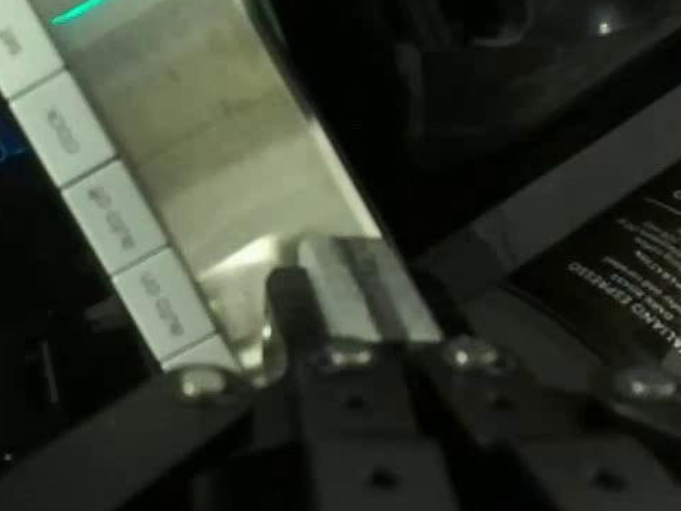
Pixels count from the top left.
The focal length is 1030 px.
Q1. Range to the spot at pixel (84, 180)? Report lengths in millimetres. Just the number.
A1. 162

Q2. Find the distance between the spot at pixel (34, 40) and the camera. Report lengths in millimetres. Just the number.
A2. 158

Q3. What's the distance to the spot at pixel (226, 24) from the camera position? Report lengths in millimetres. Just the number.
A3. 172

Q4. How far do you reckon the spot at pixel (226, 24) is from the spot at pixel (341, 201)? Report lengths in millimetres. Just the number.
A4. 36

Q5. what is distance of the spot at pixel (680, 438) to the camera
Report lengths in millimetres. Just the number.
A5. 122

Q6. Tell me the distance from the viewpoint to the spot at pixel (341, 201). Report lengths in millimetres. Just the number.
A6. 179

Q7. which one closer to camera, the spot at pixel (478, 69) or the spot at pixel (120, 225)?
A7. spot at pixel (120, 225)

